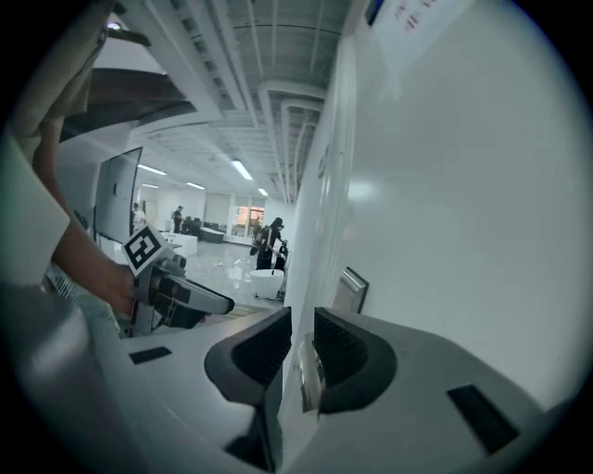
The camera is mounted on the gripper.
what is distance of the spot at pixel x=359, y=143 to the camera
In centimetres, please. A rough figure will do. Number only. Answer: 23
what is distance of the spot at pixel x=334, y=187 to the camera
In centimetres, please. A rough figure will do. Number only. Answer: 32
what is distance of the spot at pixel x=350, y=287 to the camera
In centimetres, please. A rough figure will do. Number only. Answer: 20
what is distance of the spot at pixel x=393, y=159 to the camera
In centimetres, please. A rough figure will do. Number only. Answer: 14
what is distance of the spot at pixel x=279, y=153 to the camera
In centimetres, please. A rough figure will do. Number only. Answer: 192
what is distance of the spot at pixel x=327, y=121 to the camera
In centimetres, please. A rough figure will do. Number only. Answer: 56
